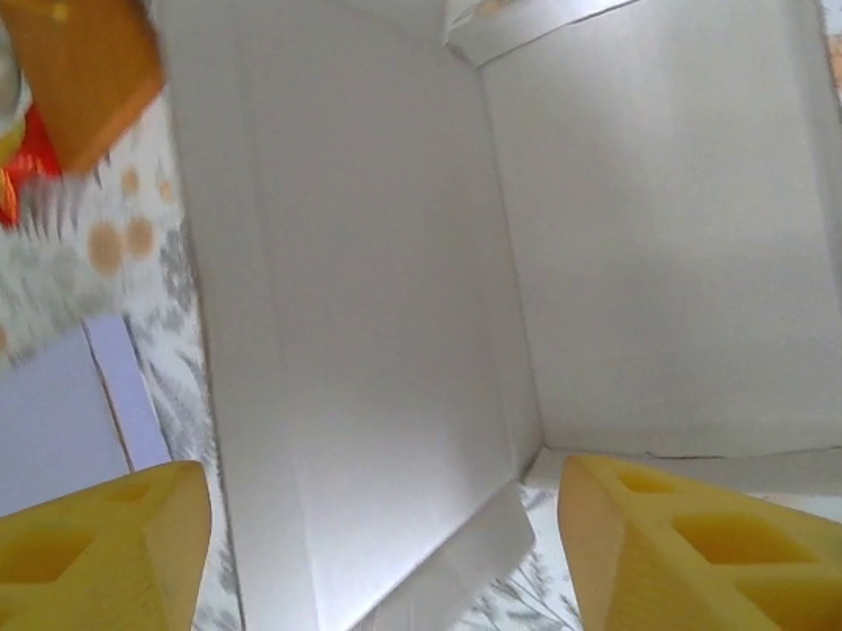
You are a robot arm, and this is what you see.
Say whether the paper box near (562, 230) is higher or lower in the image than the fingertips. higher
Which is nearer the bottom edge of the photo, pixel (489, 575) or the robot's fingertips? pixel (489, 575)
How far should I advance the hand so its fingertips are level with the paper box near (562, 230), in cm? ~18.4 centimeters
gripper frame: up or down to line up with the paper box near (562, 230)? down
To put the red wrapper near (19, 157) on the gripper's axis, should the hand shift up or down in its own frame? down
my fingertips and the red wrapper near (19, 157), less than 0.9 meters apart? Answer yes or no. yes
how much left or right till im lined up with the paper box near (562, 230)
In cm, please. 8.4 centimeters right
